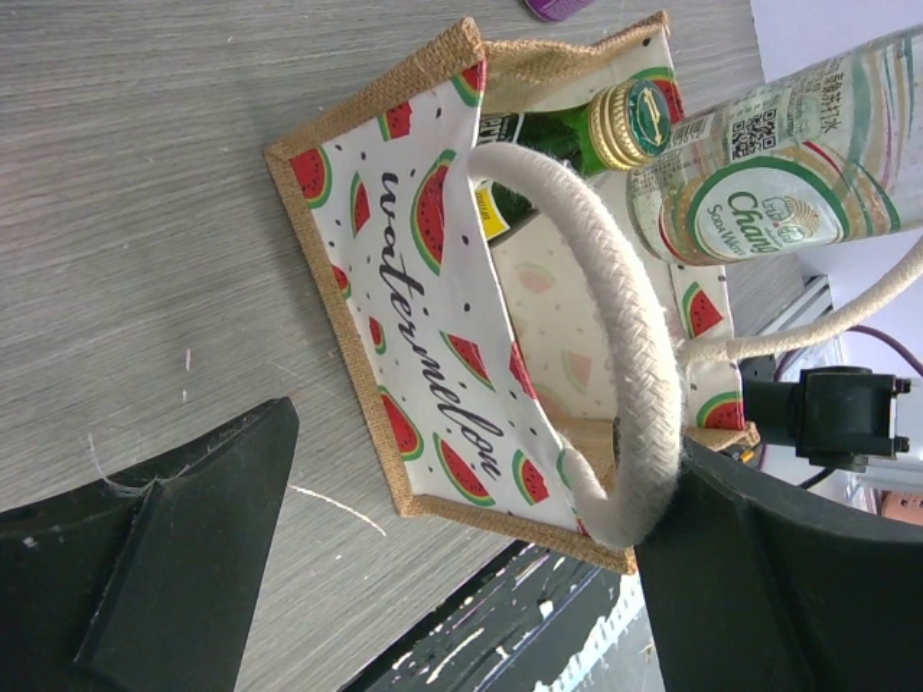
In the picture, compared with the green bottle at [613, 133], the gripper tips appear lower.
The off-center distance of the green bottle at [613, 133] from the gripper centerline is 2.0 inches to the right.
